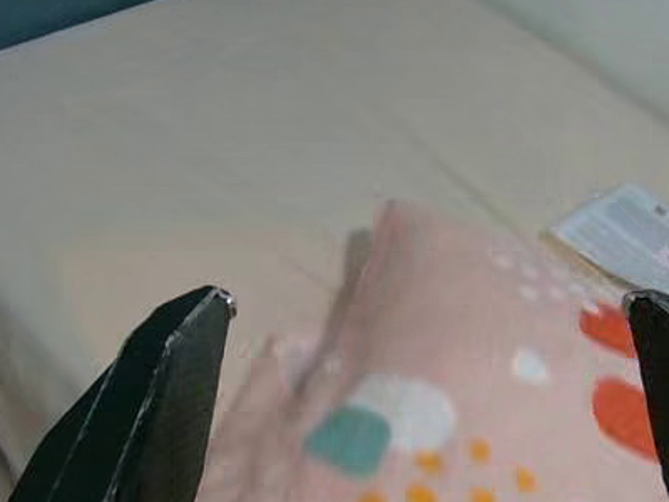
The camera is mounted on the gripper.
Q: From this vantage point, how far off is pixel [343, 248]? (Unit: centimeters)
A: 66.7cm.
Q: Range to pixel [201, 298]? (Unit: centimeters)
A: 10.4cm.
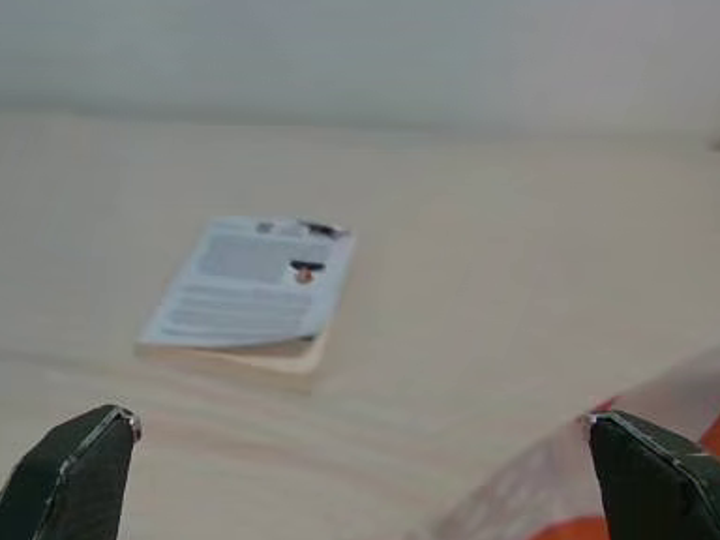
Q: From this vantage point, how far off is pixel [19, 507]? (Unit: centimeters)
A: 7.8cm.
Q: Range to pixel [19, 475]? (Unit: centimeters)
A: 8.2cm.
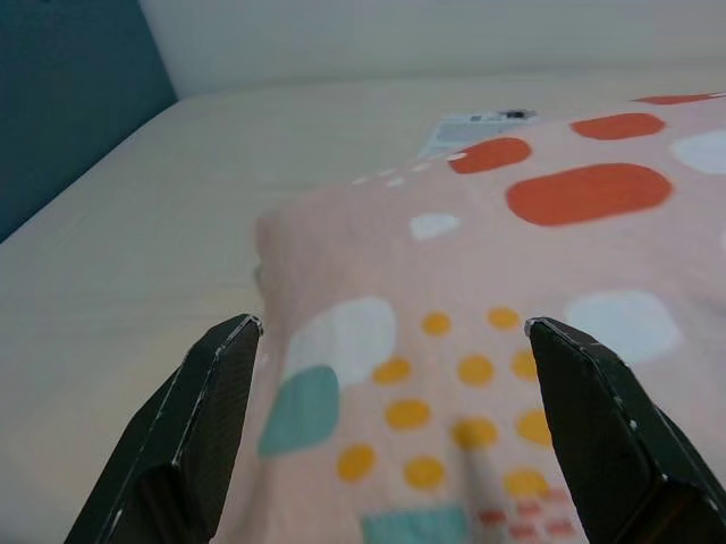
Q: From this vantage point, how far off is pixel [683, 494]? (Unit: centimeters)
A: 6.5cm.
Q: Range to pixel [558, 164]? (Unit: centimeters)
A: 25.3cm.
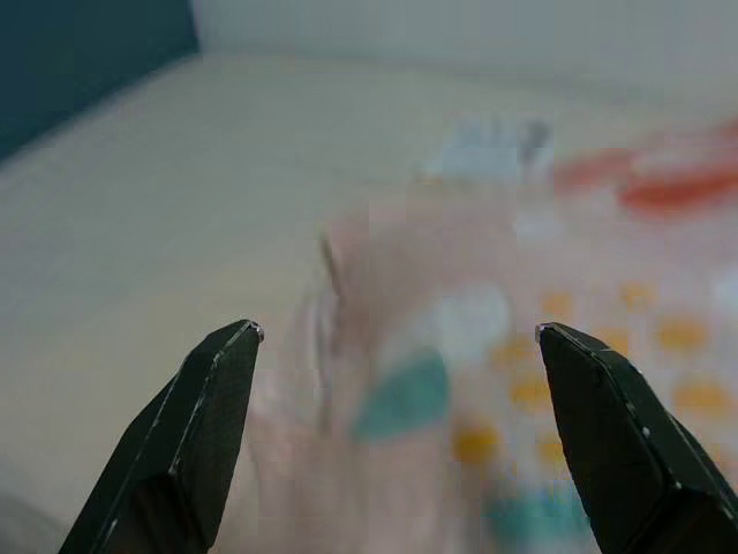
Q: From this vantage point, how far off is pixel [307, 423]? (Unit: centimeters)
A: 30.4cm.
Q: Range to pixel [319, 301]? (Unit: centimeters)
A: 39.7cm.
